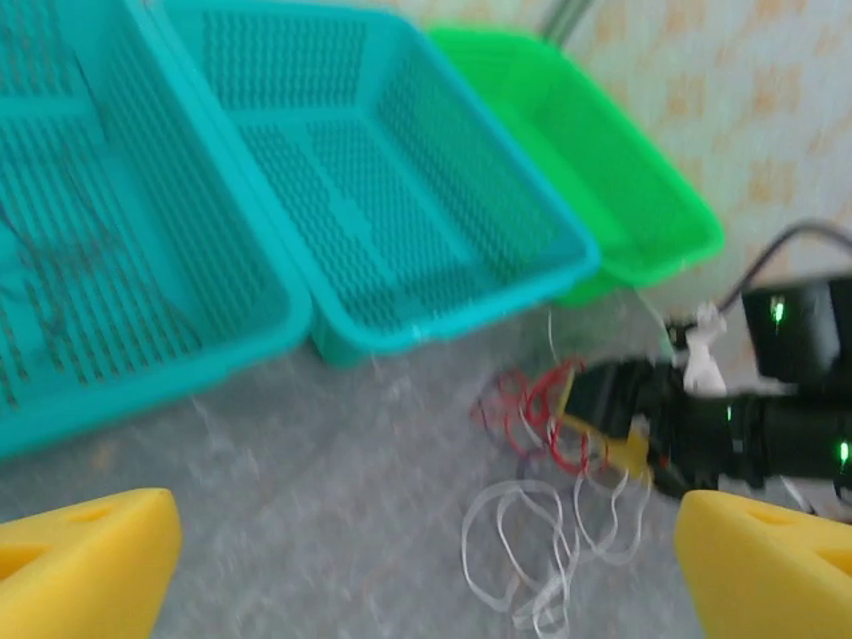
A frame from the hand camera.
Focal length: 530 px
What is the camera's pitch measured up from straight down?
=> About 42°.
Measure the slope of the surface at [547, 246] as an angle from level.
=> About 78°.
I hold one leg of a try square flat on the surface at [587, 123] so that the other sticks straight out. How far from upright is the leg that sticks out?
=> About 82°.
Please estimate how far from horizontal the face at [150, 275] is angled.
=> About 3°.
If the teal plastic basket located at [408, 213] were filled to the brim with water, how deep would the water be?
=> About 10.3 cm.
